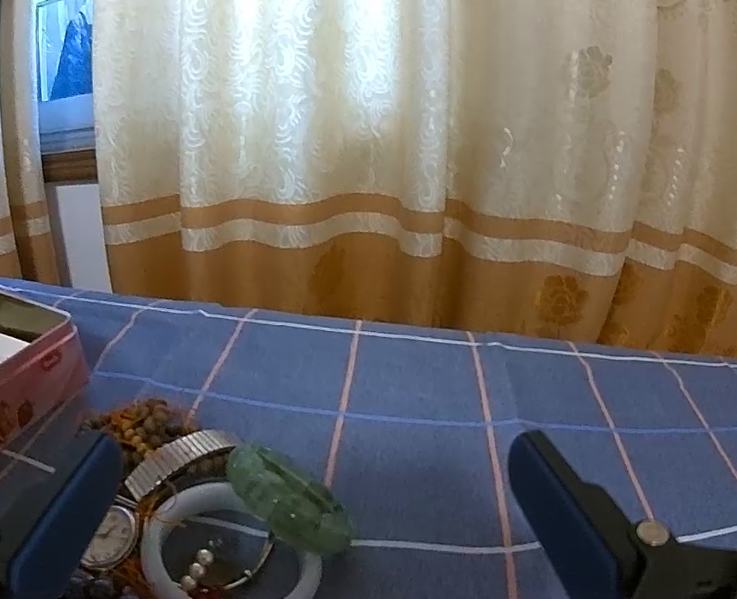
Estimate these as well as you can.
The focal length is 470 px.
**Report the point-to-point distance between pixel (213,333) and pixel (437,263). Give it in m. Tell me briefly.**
Roughly 0.418 metres.

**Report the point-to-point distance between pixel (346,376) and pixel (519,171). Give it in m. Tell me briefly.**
Roughly 0.462 metres.

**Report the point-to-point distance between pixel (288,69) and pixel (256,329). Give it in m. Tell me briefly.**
Roughly 0.396 metres.

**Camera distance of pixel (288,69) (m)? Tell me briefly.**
0.563 metres or so.

